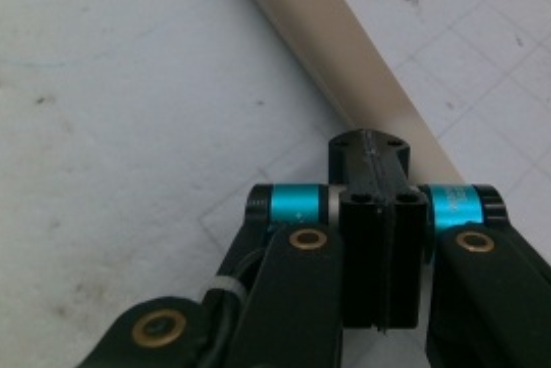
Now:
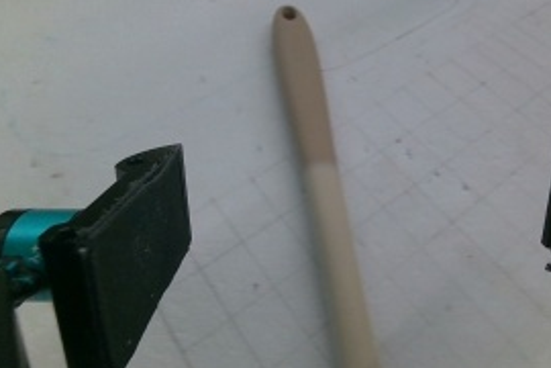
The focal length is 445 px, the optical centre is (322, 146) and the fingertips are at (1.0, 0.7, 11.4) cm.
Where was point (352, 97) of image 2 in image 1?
out of view
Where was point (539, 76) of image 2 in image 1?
out of view
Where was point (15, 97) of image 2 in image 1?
out of view
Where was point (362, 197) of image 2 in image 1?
[536, 111]
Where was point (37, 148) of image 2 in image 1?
out of view
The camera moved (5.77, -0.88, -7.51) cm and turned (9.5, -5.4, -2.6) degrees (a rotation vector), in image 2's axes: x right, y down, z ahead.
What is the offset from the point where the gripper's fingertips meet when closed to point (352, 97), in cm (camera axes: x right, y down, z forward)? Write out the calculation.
Same point in image 1: out of view, so can't triangulate
Depth by eye ≈ 23.7 cm
Right of the camera = (x − centre x) × depth ÷ focal length = (352 − 322) × 23.7 ÷ 445 = 1.6 cm
Down from the camera = (y − centre y) × depth ÷ focal length = (97 − 146) × 23.7 ÷ 445 = -2.6 cm
Offset = (right, down, depth) − fingertips = (1.6, -2.6, 23.7) − (1.0, 0.7, 11.4) = (0.6, -3.3, 12.3) cm
If I closed now, would that point be between the fingertips? no
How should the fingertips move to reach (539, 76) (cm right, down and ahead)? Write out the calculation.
Same point in image 1: out of view, so can't triangulate
Depth by eye ≈ 25.4 cm
Right of the camera = (x − centre x) × depth ÷ focal length = (539 − 322) × 25.4 ÷ 445 = 12.4 cm
Down from the camera = (y − centre y) × depth ÷ focal length = (76 − 146) × 25.4 ÷ 445 = -4.0 cm
Offset = (right, down, depth) − fingertips = (12.4, -4.0, 25.4) − (1.0, 0.7, 11.4) = (11.4, -4.7, 14.0) cm
If I closed now, would that point be between the fingertips? no
